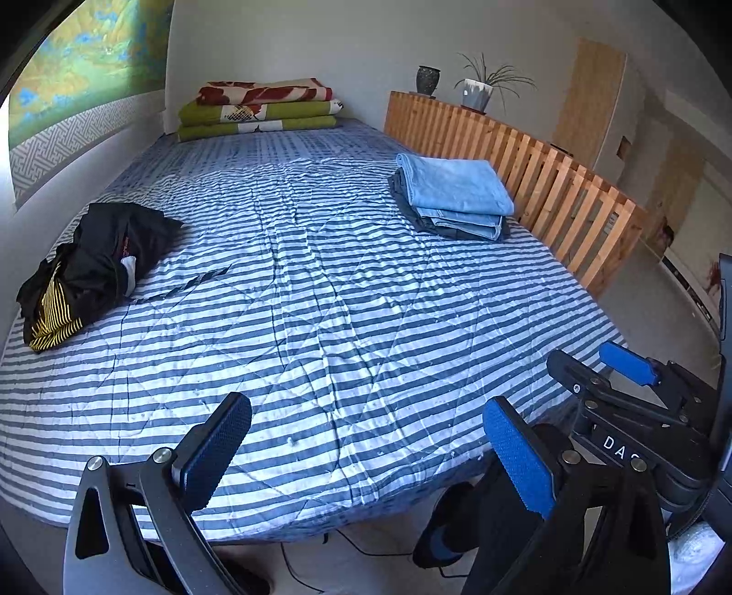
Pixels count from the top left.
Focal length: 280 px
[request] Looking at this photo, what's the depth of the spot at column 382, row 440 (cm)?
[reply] It's 29.6cm away.
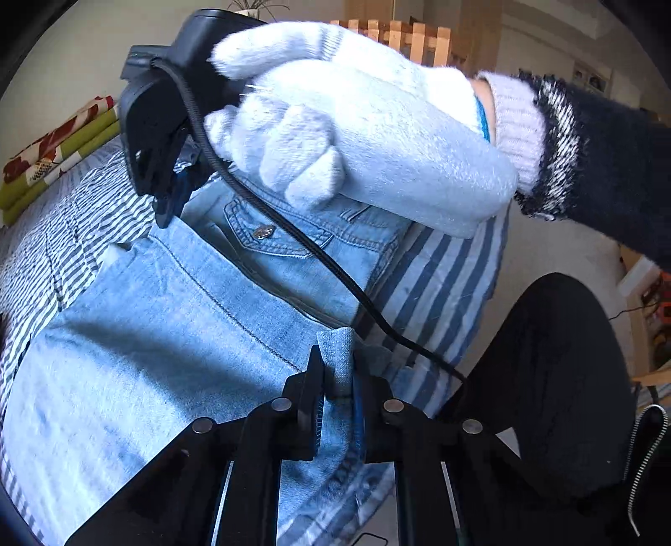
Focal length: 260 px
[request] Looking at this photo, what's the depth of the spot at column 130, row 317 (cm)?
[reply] It's 16.2cm away.
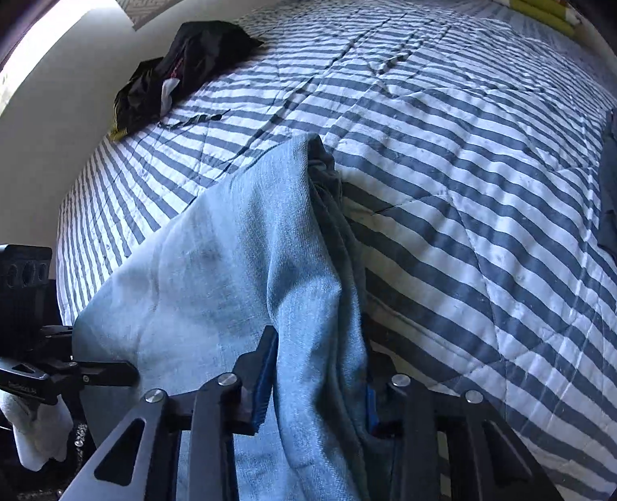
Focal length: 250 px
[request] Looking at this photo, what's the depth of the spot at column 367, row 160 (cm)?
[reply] It's 17.6cm away.
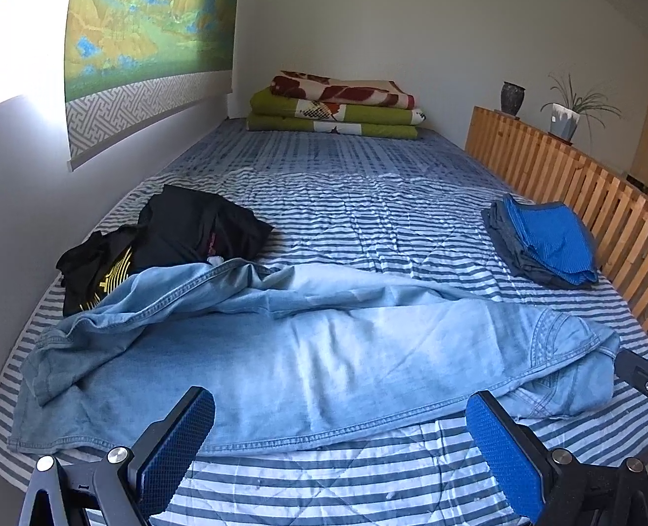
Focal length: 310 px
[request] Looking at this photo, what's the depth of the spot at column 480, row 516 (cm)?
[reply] It's 21.7cm away.
